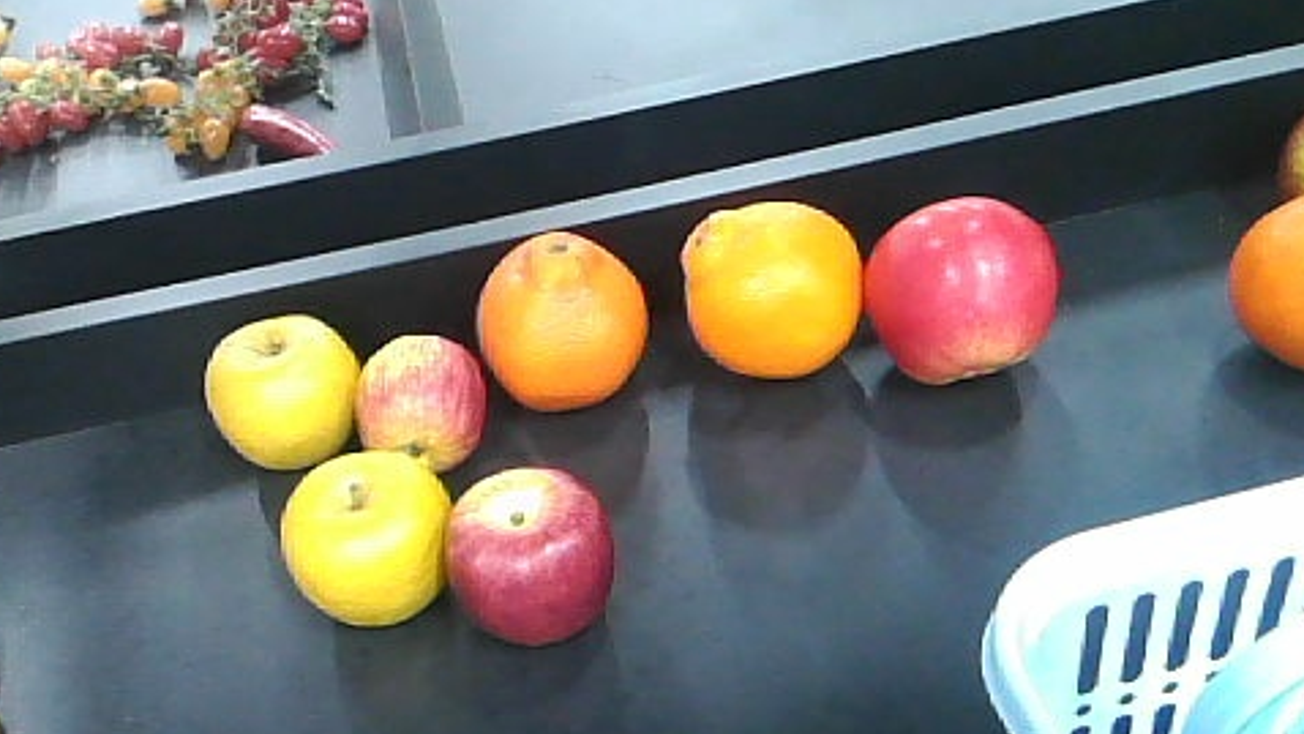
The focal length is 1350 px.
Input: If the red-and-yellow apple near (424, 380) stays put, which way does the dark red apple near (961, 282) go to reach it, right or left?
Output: Left.
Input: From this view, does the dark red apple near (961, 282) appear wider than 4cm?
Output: Yes.
